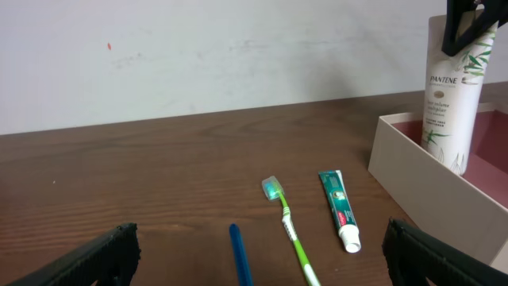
Splitting the image down the middle and listing items per half, on which half's list, right or left, does the white Pantene tube seen at (456, 72) not appear?
a. left b. right
=> a.
Assuming grippers parked at each side edge of the image and the closer one picks things up, will the left gripper pick up the white Pantene tube seen at (456, 72)?
a. no b. yes
=> a.
Were the small toothpaste tube seen at (330, 177) moved across to the gripper's other side, would it appear right of the gripper in the image?
a. no b. yes
=> a.
